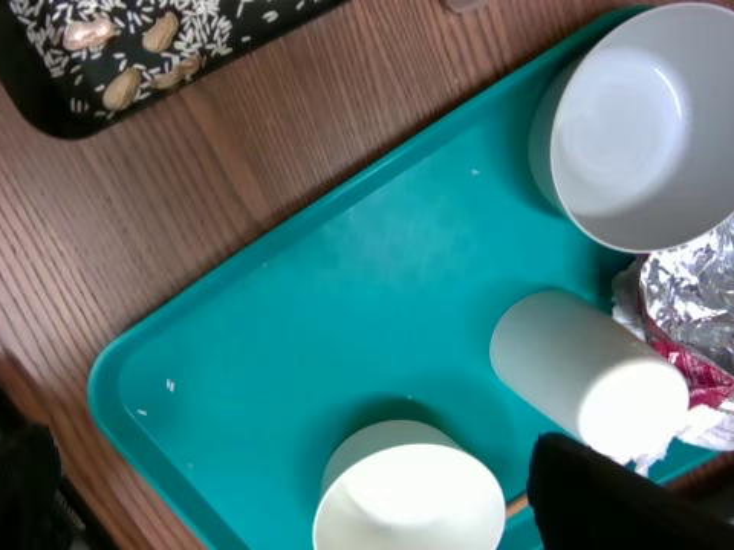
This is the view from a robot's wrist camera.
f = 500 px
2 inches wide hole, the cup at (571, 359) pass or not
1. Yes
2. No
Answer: 2.
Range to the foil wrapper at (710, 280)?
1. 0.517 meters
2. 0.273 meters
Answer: 2.
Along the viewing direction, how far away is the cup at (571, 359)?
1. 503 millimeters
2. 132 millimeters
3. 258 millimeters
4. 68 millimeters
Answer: 3.
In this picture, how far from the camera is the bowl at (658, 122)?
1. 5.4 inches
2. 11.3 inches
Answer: 2.
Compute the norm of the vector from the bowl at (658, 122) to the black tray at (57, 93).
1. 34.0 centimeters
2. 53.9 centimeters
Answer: 1.
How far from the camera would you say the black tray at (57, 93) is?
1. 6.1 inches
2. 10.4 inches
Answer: 2.
